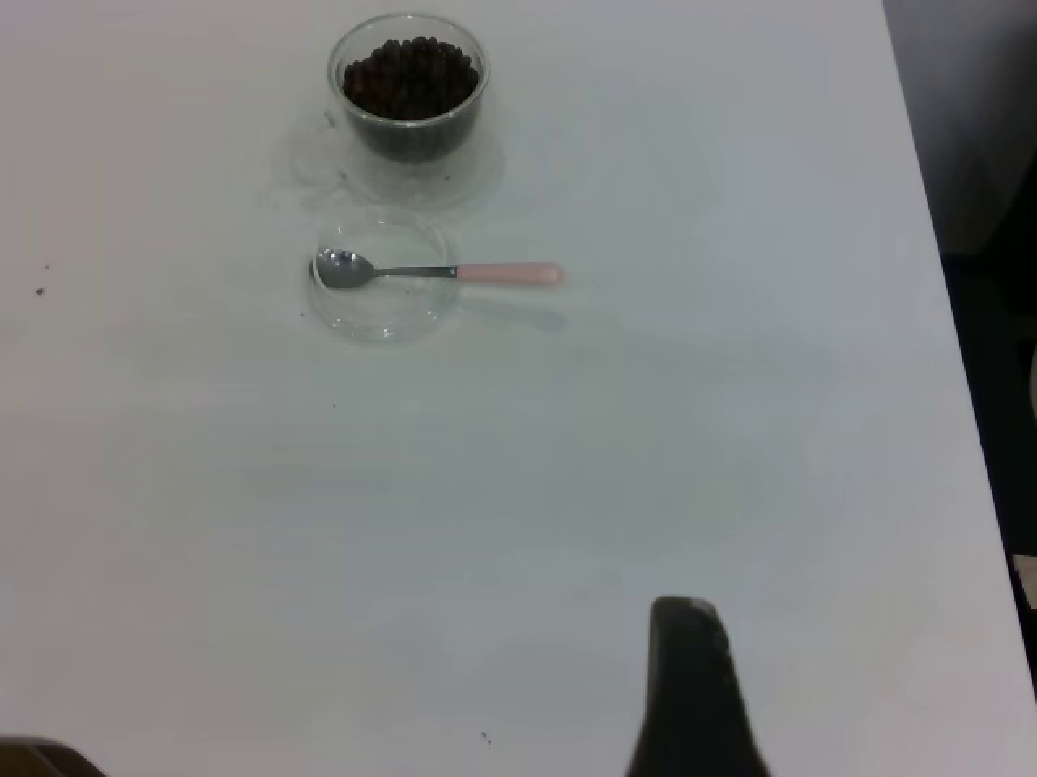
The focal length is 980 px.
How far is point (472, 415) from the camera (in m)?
0.52
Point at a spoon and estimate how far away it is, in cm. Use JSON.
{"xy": [341, 267], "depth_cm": 55.7}
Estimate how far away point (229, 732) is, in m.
0.44
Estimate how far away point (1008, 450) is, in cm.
79.6
